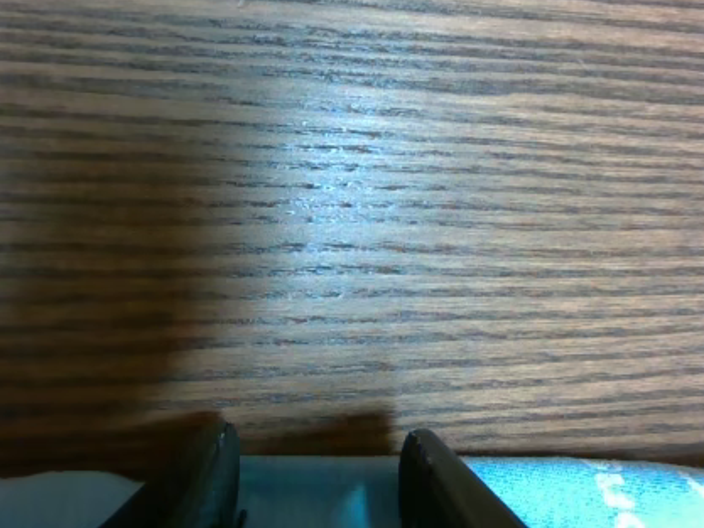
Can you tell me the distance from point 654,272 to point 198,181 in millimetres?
95

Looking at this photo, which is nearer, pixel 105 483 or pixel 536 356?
pixel 105 483

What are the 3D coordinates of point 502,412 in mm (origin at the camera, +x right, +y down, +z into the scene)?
(30, 30, 113)

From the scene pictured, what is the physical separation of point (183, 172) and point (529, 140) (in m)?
0.065

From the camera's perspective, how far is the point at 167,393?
0.095 m

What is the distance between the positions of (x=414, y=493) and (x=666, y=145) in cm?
8.6

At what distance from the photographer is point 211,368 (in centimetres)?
9.7

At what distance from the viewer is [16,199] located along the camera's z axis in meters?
0.085

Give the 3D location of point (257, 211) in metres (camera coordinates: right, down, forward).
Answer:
(-0.017, -0.009, 0.096)

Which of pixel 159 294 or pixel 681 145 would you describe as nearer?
pixel 159 294

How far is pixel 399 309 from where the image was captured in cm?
10.4

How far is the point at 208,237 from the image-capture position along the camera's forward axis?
94 mm

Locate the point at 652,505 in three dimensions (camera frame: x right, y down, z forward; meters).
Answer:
(0.060, 0.048, 0.112)

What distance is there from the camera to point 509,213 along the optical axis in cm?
10.8

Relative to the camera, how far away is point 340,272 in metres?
0.101

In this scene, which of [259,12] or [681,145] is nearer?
[259,12]

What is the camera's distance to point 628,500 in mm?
111

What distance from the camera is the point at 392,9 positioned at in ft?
0.321

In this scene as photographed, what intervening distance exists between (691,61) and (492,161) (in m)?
0.049

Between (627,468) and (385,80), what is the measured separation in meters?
0.094

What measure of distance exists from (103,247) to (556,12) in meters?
0.094
